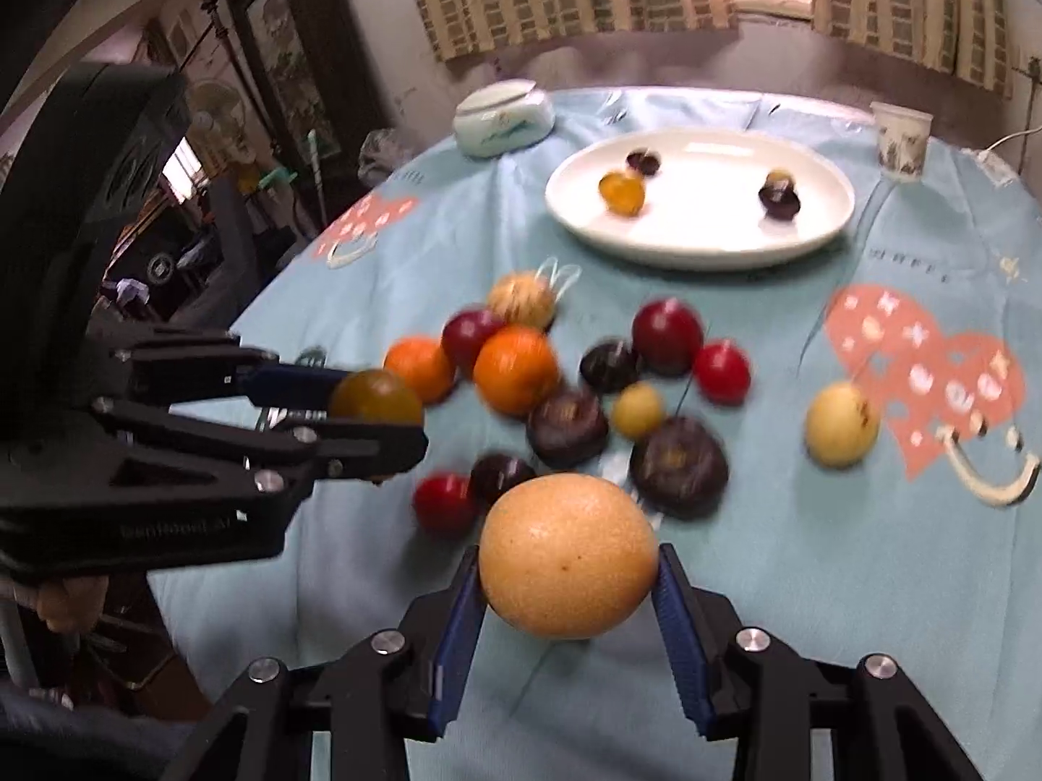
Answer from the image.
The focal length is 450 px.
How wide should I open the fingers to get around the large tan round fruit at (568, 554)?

4.3 centimetres

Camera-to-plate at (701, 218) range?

30.9 centimetres

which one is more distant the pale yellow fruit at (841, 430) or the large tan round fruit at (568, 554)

the pale yellow fruit

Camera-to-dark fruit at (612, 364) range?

22.7 centimetres

